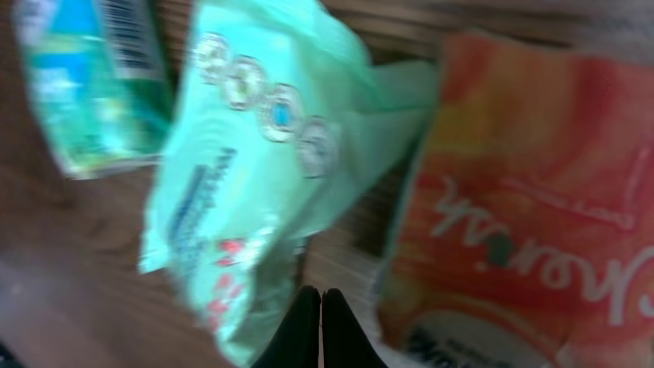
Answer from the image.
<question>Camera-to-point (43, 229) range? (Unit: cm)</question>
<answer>around 24.3 cm</answer>
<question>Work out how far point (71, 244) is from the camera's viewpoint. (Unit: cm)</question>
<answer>around 22.5 cm</answer>
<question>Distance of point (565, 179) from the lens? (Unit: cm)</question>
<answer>around 5.3 cm</answer>
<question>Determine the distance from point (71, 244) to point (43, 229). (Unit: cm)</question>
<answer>around 3.9 cm</answer>
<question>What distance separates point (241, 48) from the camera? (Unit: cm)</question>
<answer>around 8.5 cm</answer>
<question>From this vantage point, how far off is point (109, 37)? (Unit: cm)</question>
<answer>around 10.9 cm</answer>
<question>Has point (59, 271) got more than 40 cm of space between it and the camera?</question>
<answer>no</answer>
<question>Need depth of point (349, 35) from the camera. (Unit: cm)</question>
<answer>around 7.4 cm</answer>
